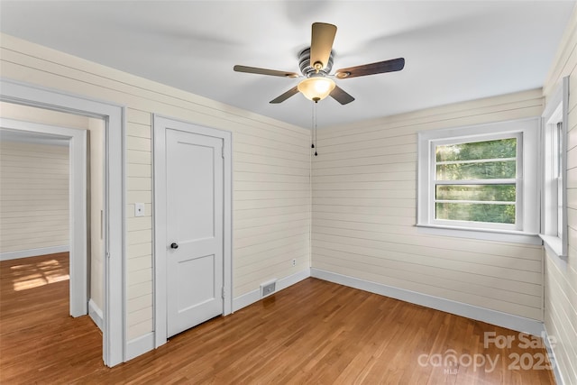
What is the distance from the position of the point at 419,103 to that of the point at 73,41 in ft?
11.0

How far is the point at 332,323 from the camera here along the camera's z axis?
291 centimetres

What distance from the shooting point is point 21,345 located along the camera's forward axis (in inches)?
96.0

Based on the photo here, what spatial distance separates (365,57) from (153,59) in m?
1.70

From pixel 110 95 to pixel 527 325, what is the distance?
465 centimetres

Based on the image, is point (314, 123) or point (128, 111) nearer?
point (128, 111)

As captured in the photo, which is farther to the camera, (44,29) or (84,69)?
(84,69)

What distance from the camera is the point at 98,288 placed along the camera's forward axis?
2.86m

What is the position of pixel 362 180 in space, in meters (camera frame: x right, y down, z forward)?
(1.13, -0.18, 3.83)

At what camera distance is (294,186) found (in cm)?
412

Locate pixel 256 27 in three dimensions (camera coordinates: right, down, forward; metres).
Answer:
(-0.21, -1.07, 1.64)

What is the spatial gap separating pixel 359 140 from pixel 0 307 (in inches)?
207

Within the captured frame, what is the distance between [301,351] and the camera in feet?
7.89

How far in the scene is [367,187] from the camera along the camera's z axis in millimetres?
3785

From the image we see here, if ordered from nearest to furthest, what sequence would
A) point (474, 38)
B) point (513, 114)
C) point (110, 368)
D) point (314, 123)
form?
1. point (474, 38)
2. point (110, 368)
3. point (513, 114)
4. point (314, 123)

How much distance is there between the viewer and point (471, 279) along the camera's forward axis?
9.77 feet

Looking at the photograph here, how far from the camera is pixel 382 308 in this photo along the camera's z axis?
3.25m

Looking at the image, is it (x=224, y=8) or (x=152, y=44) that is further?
(x=152, y=44)

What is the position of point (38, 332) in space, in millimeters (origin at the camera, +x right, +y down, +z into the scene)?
(-2650, 1480, 2678)

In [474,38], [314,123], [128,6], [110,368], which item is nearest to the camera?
[128,6]

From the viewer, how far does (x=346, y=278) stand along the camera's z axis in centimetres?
400

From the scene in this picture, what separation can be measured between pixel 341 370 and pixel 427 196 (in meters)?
2.33

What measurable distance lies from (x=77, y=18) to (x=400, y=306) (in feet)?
13.7
